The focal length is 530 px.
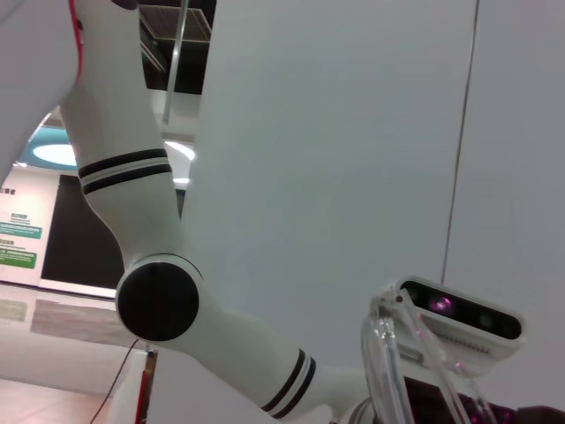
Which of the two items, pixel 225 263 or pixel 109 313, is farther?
pixel 109 313

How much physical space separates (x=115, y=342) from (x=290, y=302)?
12.995 ft

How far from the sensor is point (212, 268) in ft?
2.52

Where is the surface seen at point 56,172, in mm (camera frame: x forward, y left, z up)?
(5088, 2192, 389)

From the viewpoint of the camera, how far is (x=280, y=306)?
2.469 ft

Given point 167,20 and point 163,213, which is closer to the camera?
point 163,213

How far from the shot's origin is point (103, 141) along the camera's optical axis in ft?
1.34

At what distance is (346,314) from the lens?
0.74m

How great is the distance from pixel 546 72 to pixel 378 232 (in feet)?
1.02

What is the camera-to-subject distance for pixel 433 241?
730 mm

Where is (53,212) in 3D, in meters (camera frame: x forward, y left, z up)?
(5.012, 2.184, 0.014)

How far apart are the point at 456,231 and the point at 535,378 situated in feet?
0.69

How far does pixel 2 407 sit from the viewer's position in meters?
3.08

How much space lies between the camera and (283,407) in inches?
17.06

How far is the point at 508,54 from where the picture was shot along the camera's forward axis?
73.9 cm

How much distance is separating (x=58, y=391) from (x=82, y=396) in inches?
6.82

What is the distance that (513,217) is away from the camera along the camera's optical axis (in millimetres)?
714

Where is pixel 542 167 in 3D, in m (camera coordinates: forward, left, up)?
(0.713, -0.335, 0.062)

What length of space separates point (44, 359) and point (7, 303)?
3.671 feet

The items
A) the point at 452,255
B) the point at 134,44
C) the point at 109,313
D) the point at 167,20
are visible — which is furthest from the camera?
the point at 109,313

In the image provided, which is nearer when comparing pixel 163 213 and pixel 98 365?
pixel 163 213

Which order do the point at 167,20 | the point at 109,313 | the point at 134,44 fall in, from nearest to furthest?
the point at 134,44 → the point at 167,20 → the point at 109,313

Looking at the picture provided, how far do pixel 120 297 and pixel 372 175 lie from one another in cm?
44.0
